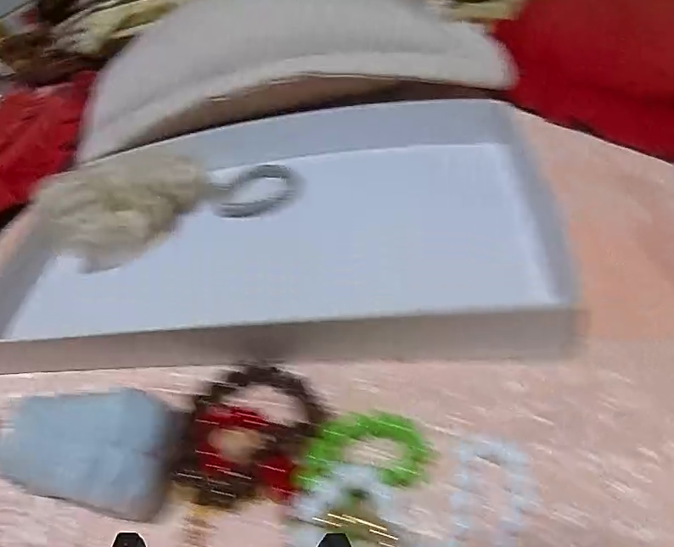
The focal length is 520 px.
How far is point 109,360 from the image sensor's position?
0.800 ft

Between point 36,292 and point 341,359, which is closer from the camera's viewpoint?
point 341,359

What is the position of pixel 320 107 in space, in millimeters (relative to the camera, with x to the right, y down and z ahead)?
(-9, -144, 437)

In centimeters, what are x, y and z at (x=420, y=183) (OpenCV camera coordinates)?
(5.4, -5.9, 32.9)

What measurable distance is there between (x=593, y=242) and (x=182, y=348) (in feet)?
0.715

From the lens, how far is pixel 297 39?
0.401m

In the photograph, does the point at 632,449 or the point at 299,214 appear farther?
the point at 299,214

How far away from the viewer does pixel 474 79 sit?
0.374 m

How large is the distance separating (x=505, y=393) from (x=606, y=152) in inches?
9.27

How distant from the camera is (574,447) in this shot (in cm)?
17.7

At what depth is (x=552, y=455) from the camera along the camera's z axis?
0.576 feet

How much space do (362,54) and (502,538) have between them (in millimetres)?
353

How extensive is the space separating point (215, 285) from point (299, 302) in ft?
0.177

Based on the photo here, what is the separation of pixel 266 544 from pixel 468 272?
0.161 m

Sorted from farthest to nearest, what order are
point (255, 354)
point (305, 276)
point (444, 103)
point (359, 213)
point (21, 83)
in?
1. point (21, 83)
2. point (444, 103)
3. point (359, 213)
4. point (305, 276)
5. point (255, 354)

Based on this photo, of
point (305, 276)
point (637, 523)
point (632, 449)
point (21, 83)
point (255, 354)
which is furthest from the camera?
point (21, 83)

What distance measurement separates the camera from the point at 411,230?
11.49 inches

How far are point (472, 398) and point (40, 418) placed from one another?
179 mm

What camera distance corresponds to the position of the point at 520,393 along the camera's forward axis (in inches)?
7.83

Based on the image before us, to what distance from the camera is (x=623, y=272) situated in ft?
0.788

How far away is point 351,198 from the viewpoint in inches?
12.92

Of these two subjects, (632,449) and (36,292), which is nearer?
(632,449)

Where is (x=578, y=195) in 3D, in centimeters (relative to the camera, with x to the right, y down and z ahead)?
(14.6, -5.4, 29.2)
